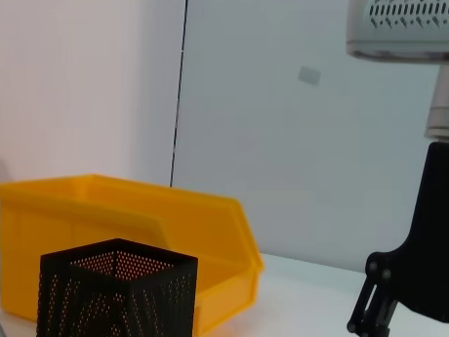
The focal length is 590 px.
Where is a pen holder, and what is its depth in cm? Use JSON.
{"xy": [116, 297], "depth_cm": 33.3}
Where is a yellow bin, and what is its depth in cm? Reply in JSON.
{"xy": [47, 216], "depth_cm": 49.4}
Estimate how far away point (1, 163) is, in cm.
61.0
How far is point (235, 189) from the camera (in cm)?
87.2
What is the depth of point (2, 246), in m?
0.523
